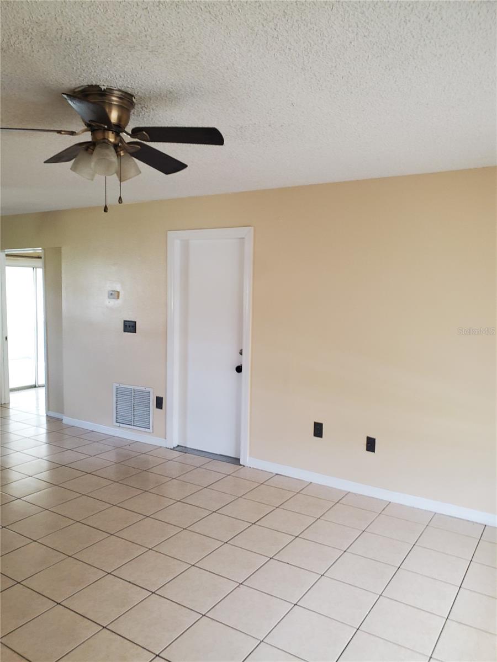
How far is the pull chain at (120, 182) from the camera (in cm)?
220.0
